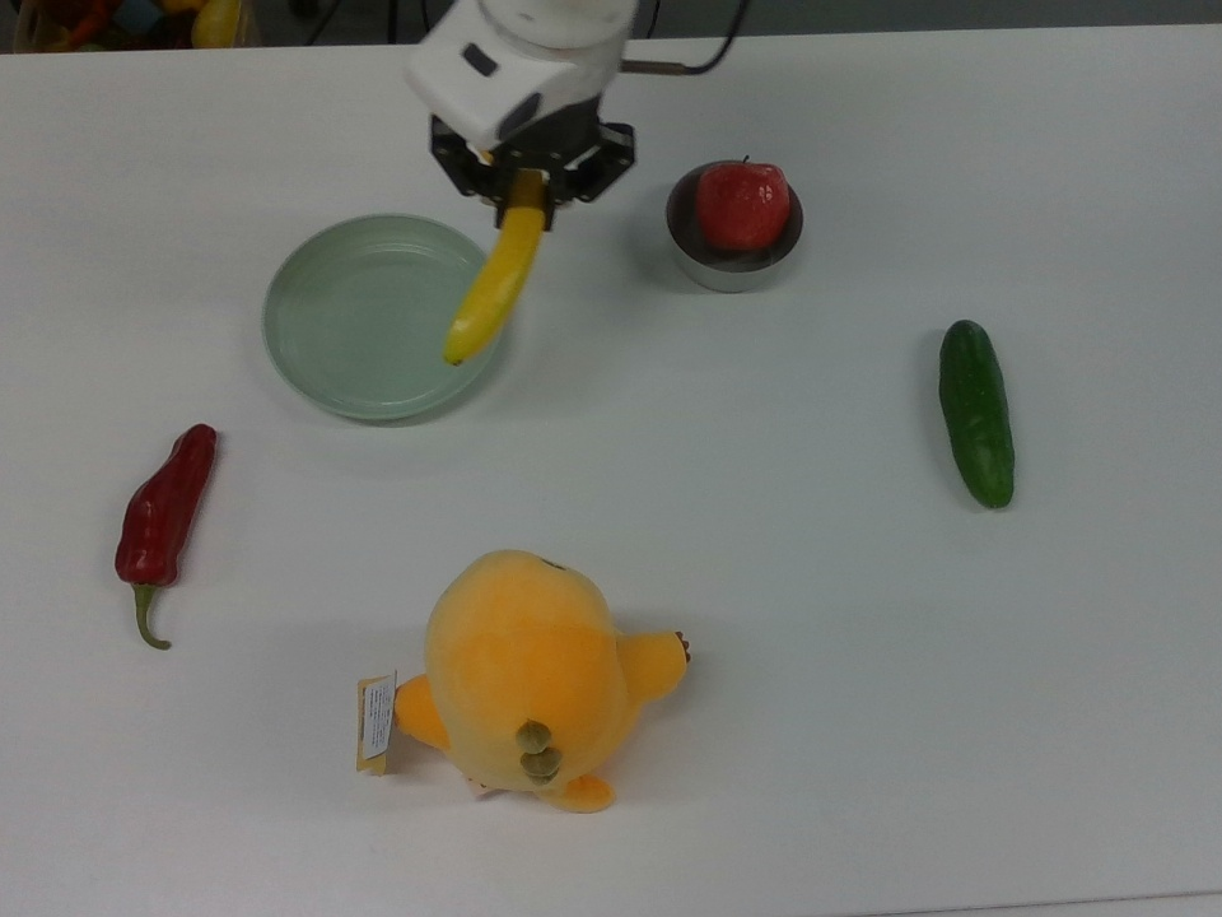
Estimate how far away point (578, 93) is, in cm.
64.3
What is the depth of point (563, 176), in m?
0.75
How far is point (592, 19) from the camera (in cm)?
59.2
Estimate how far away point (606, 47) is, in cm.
61.8
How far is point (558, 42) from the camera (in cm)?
60.0
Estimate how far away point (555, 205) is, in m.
0.80
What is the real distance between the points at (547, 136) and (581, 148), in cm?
5.7
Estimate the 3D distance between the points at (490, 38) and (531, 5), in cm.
3.6
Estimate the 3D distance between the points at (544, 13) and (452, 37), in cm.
5.7
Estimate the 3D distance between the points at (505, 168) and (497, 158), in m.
0.009
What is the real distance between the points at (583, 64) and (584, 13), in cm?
3.5
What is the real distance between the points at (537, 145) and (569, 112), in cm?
3.4
